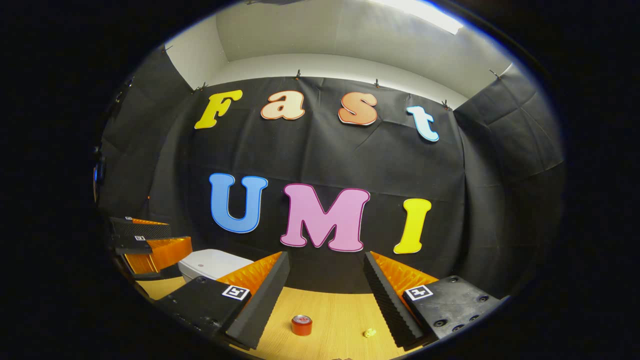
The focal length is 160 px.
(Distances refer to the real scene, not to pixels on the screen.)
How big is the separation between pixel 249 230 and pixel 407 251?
2.504 feet

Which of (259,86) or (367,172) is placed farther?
(259,86)

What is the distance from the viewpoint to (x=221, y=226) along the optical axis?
0.652 m

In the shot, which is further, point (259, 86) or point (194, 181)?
point (259, 86)

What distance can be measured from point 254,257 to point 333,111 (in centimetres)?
92.3

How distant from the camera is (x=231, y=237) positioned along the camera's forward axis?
653 mm

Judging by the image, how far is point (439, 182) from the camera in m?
0.655

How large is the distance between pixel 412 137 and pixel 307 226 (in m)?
0.725

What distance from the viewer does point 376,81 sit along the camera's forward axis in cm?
81.4

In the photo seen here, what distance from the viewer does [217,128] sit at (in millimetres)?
706

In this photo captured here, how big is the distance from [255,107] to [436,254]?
1361mm

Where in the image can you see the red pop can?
[301, 325]

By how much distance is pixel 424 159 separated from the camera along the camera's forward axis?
675 millimetres

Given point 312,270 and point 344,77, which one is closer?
point 312,270

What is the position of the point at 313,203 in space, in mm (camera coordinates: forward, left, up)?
(655, 35, -86)

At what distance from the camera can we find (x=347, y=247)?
63.6 cm

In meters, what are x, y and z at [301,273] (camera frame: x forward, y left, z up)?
(0.641, 0.095, -0.480)

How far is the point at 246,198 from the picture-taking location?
66.1cm
